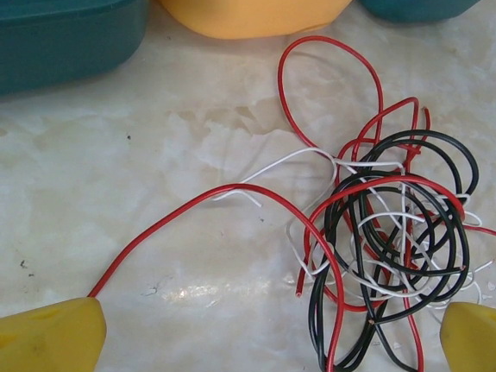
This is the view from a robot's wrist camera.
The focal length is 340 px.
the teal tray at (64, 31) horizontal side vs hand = left
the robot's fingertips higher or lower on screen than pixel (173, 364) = higher
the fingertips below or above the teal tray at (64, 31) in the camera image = below
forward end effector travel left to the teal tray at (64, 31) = 3.0 in
